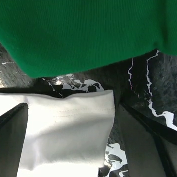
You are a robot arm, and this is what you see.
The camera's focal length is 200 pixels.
1. How far laterally do the gripper fingers have to travel to be aligned with the green shirt at pixel (x=87, y=6)?
right by 0.7 cm
2. What depth does the camera see the green shirt at pixel (x=87, y=6) at?
approx. 7.8 cm
